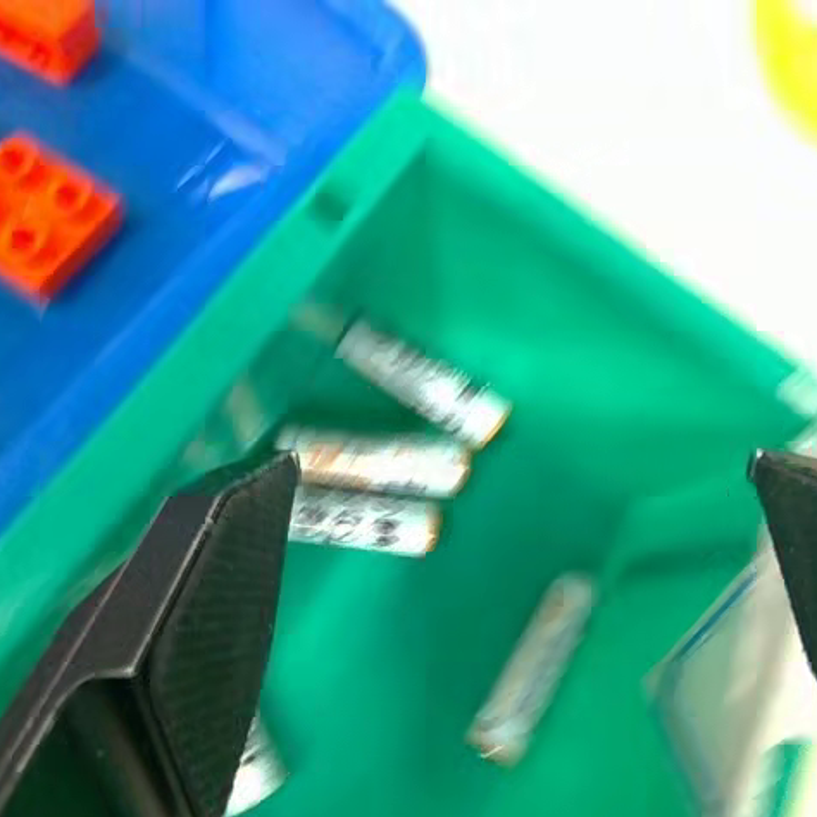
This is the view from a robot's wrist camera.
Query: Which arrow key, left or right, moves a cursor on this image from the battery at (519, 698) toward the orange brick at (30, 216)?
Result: left
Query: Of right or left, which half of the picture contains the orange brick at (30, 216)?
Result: left
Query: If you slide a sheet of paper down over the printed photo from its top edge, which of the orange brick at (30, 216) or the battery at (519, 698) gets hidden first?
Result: the orange brick
